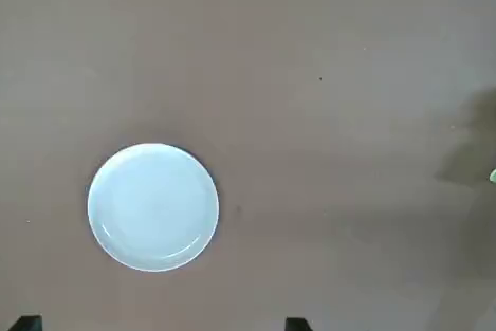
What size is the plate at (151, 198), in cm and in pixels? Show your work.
True size ≈ 18.4 cm
Opposite edges: (88, 207), (218, 207)
Apparent size = 218 − 88 = 130 px
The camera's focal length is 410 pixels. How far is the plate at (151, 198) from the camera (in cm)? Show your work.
Depth = focal length × true size ÷ apparent size = 410 × 18.4 ÷ 130 = 58.0 cm
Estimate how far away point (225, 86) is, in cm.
56.9
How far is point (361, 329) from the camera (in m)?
0.63
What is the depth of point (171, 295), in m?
0.62
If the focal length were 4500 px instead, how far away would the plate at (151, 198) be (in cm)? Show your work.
Depth = focal length × true size ÷ apparent size = 4500 × 18.4 ÷ 130 = 636.9 cm
